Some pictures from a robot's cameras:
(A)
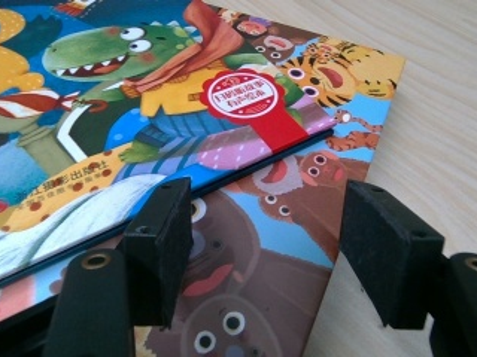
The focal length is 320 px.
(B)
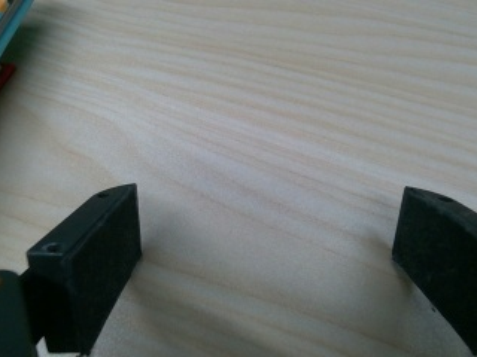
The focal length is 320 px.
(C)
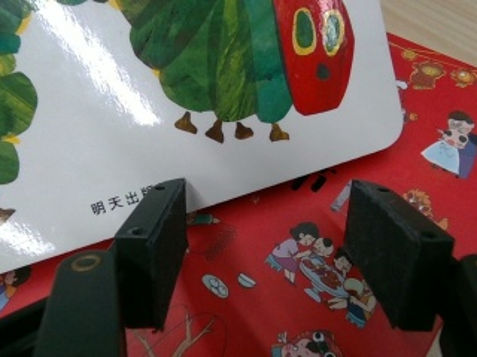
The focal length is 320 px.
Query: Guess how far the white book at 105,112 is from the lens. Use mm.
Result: 85 millimetres
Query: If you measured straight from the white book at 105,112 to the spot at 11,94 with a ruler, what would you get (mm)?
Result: 23 millimetres
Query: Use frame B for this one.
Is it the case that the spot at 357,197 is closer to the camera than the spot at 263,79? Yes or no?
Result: yes
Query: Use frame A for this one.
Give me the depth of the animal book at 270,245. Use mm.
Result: 98 millimetres
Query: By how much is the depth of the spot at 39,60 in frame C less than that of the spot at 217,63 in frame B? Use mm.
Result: 59 millimetres
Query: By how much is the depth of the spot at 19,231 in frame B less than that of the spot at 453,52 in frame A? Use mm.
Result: 112 millimetres
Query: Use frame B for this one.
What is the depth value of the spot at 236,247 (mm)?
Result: 100 millimetres
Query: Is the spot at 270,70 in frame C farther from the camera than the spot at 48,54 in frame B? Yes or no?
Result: no
